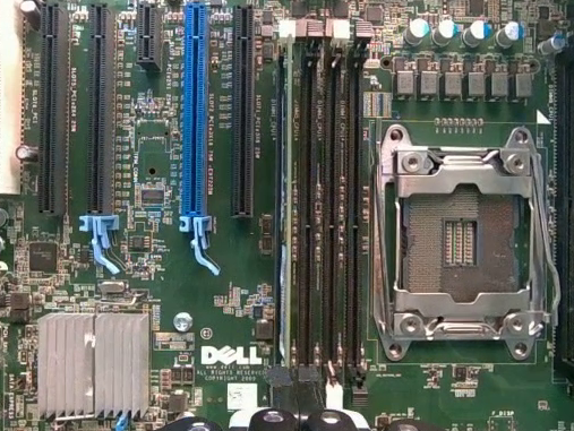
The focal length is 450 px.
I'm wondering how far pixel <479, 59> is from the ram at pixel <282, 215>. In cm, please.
About 11 centimetres.
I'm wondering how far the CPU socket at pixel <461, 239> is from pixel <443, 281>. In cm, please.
About 2 centimetres.
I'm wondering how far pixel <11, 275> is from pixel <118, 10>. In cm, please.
About 13 centimetres.
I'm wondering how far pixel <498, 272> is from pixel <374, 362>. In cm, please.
About 7 centimetres.
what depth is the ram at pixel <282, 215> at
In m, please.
0.20 metres from the camera.
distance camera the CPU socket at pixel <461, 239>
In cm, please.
It's 20 centimetres away.
